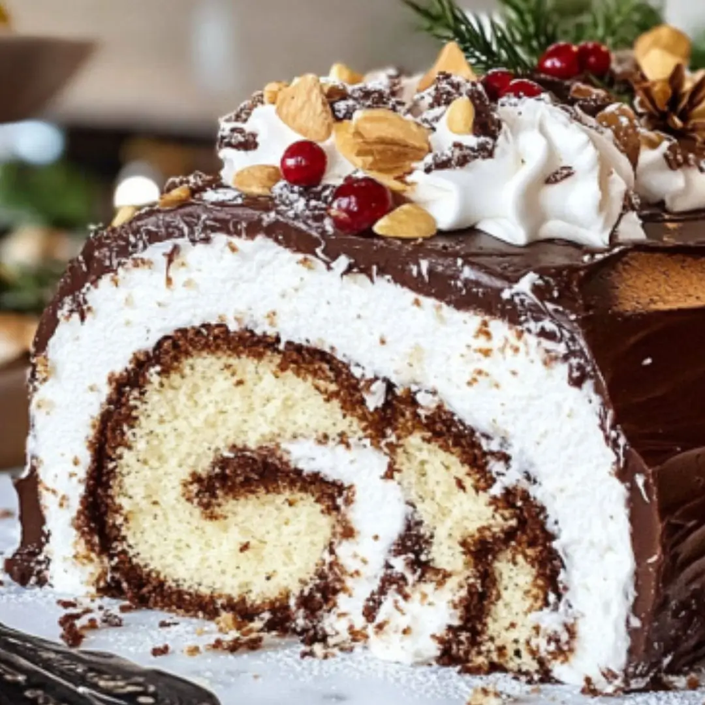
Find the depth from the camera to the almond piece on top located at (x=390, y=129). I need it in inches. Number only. 16.1
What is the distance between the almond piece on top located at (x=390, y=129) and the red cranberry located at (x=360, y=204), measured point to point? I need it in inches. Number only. 0.8
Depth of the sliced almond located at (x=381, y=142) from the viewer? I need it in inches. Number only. 16.1
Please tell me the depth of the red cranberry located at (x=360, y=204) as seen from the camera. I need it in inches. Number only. 15.6
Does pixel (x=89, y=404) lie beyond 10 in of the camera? yes
